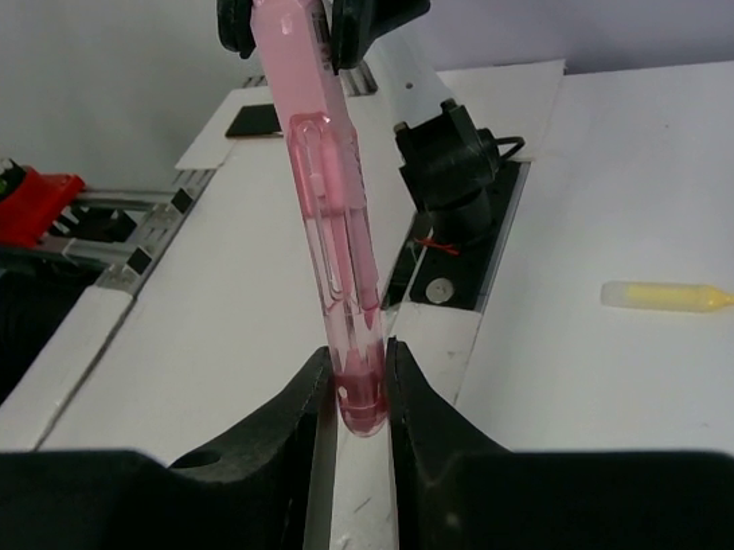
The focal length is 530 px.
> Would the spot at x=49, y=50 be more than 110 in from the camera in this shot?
no
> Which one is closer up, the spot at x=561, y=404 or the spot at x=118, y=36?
spot at x=561, y=404
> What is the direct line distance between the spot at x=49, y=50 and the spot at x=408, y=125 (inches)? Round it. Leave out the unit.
40
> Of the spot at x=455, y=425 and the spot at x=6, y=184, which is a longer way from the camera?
spot at x=6, y=184
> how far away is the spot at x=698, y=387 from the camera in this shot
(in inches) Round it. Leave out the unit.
15
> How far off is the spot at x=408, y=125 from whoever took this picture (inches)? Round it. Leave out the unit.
18
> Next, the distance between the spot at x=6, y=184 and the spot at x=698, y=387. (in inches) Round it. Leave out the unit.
38
